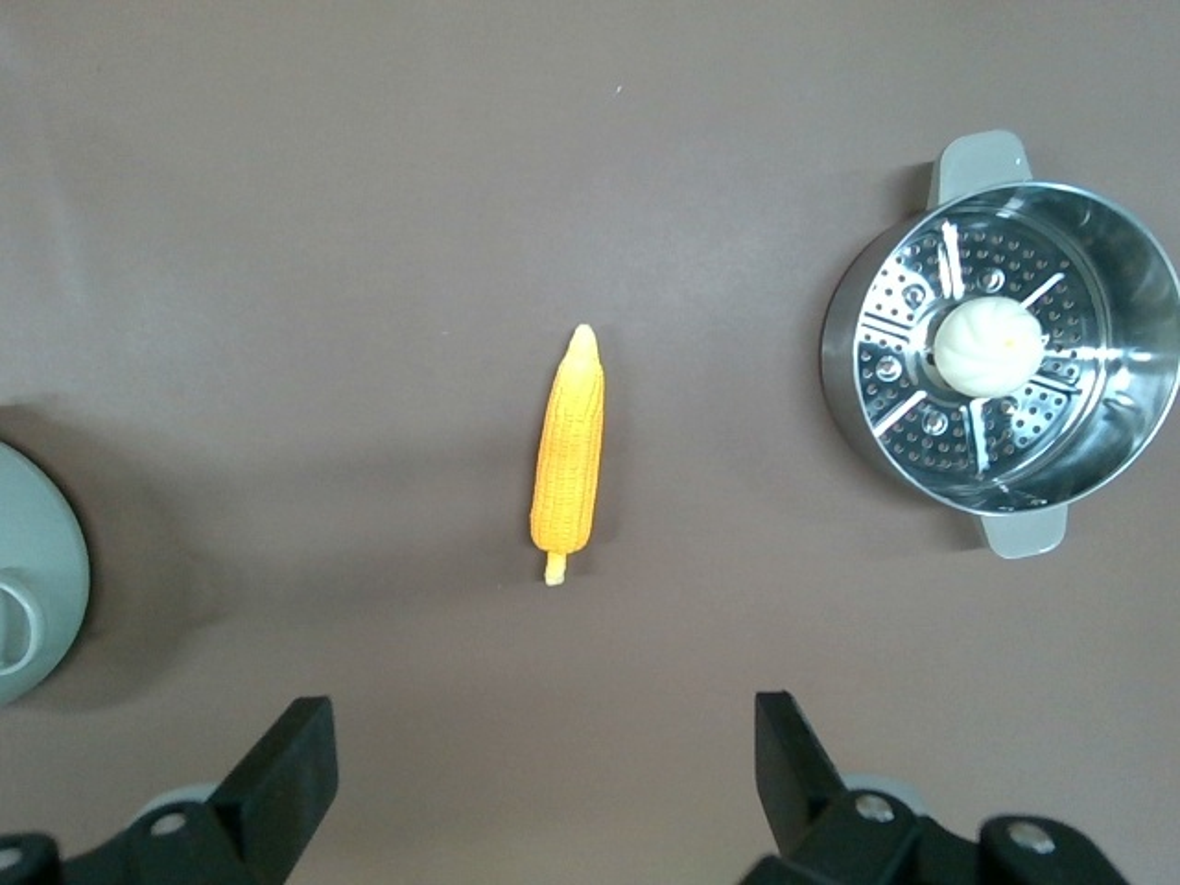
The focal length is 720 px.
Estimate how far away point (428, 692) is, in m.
0.622
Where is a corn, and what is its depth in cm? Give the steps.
Position in the image: (563, 493)
Opposite edges: (553, 585), (585, 325)
Span in the image = √((585 − 553)² + (585 − 325)²) = 262 px
True span ≈ 21.0 cm
Distance = focal length × true span / span in the image = 720 × 21.0 / 262 = 57.7 cm
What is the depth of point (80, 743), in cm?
62.9
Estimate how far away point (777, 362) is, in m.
0.579
